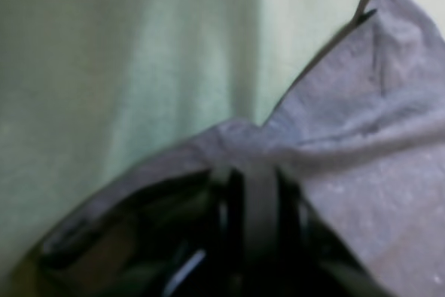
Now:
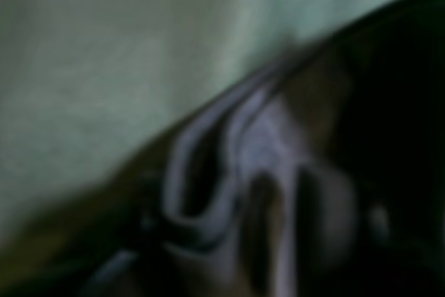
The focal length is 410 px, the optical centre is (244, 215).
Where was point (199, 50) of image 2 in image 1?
[90, 162]
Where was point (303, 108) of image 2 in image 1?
[158, 187]
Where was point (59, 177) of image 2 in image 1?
[8, 245]
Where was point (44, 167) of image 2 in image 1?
out of view
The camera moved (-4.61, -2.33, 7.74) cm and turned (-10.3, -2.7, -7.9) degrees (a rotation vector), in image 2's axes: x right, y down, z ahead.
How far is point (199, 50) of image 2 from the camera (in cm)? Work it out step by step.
In image 1: (90, 162)
Lens distortion: small
Corrected for the turn = (90, 162) rotated by (10.3, 2.7, 7.9) degrees = (119, 66)
Disparity in x = 119 − 199 = -80 px
Pixels from centre = 119 − 244 = -125 px
Depth = (focal length × move right − pixels from centre × move ahead) / disparity = (410 × (-4.61) − (-125) × 7.74) / (-80) = (-1890.1 − (-967.5)) / (-80) = -922.6 / (-80) = 11.5 cm
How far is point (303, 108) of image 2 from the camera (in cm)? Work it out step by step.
In image 1: (158, 187)
Lens distortion: small
Corrected for the turn = (158, 187) rotated by (10.3, 2.7, 7.9) degrees = (186, 101)
Disparity in x = 186 − 303 = -117 px
Pixels from centre = 186 − 244 = -58 px
Depth = (focal length × move right − pixels from centre × move ahead) / disparity = (410 × (-4.61) − (-58) × 7.74) / (-117) = (-1890.1 − (-448.92)) / (-117) = -1441.18 / (-117) = 12.3 cm
